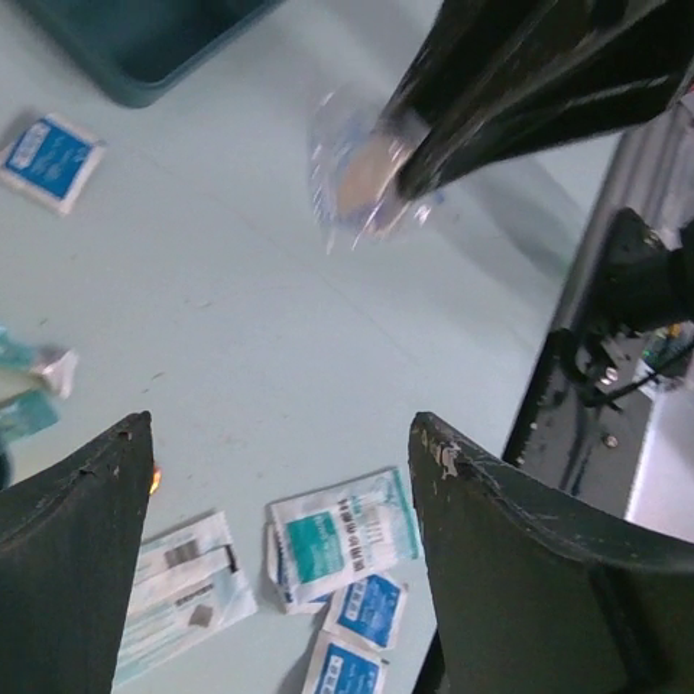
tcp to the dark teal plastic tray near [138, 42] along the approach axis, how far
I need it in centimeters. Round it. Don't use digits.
thirty-two centimetres

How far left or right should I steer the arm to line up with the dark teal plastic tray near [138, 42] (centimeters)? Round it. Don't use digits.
left: nine centimetres

